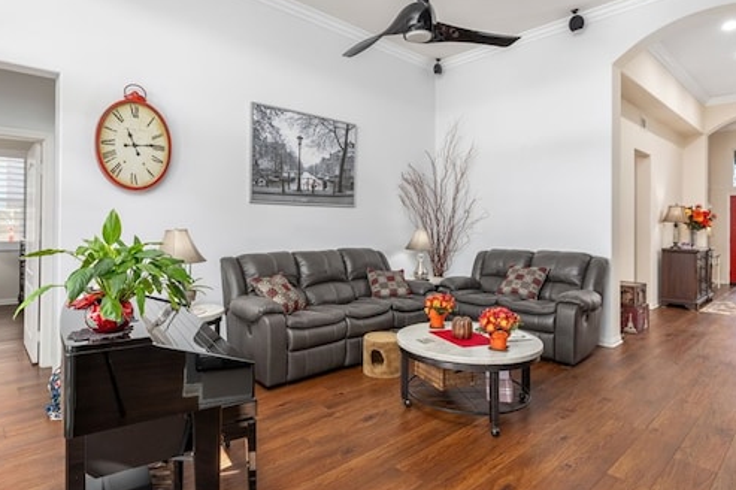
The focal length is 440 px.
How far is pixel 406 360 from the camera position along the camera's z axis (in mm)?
3306

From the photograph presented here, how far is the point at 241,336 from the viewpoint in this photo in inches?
154

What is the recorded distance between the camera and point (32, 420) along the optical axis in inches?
117

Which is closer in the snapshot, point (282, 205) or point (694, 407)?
point (694, 407)

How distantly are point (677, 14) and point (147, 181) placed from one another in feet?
17.0

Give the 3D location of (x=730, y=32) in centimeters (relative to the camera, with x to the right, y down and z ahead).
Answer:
(433, -255, 526)

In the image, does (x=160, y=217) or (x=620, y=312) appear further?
(x=620, y=312)

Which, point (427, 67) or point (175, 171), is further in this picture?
point (427, 67)

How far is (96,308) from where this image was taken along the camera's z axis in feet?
5.45

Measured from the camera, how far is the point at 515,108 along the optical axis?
5596mm

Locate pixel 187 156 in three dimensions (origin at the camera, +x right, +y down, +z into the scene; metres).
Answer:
(-1.66, -0.82, 4.01)

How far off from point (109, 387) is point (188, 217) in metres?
2.69

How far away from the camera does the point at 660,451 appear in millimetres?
2652

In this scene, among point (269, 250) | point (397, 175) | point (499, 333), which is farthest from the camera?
point (397, 175)

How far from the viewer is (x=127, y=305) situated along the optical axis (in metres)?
1.75

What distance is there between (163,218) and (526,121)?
14.1ft

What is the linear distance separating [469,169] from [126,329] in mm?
5143

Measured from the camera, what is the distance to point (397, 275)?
4.99 m

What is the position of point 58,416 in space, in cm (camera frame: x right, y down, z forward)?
(-208, 114, 301)

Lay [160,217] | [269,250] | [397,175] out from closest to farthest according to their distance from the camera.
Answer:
1. [160,217]
2. [269,250]
3. [397,175]

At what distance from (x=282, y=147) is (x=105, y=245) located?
3169 millimetres

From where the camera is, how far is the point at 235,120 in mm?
4322

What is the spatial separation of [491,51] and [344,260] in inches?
134
